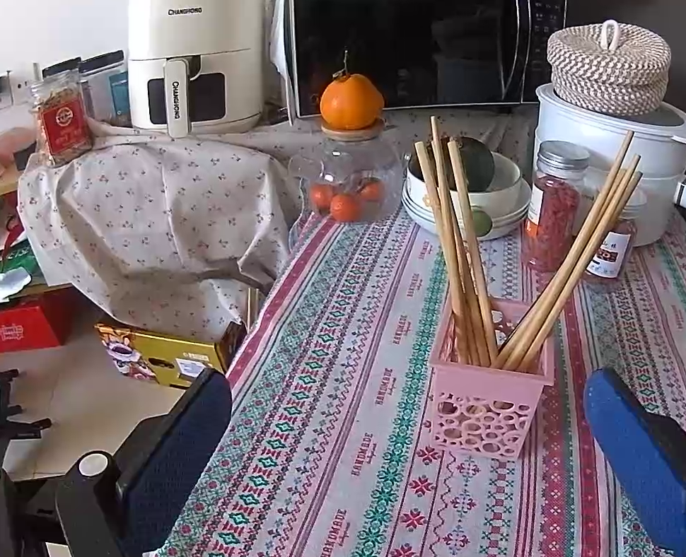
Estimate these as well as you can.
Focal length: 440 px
[request] Which is nearer in depth, the spot at column 194, row 125 or the spot at column 156, row 309?
[reply] The spot at column 194, row 125 is nearer the lens.
[request] Which of the spot at column 349, row 507 or the spot at column 332, row 413 is the shorter distance from the camera?
[reply] The spot at column 349, row 507.
[request] How do the spot at column 95, row 221 and the spot at column 307, row 396 compare, which is closer to the camera?
[reply] The spot at column 307, row 396, I think.
[request] is the spot at column 570, row 402 closer than 10cm to the camera
[reply] No
[request] Can you measure the spot at column 570, row 402 to the spot at column 156, row 309? A rough figure will do.
[reply] 69cm or so.
[request] So how far is the spot at column 307, row 396 from the spot at column 332, row 413? A rough figure will do.
[reply] Straight line: 3cm.
